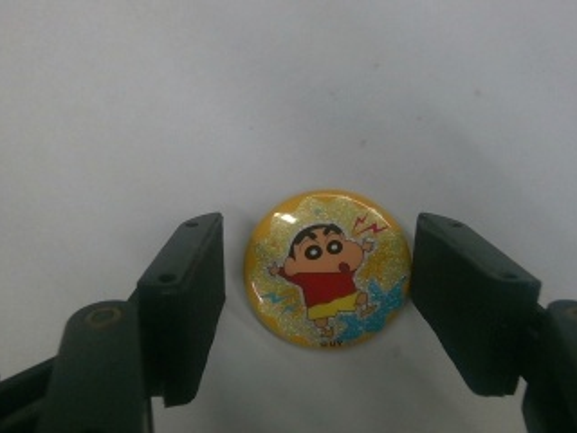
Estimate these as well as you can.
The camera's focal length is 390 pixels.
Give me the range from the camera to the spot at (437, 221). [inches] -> 3.5
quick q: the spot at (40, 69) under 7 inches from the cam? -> yes
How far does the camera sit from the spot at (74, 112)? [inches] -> 4.3
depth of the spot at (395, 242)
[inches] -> 4.0
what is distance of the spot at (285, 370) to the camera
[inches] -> 4.3
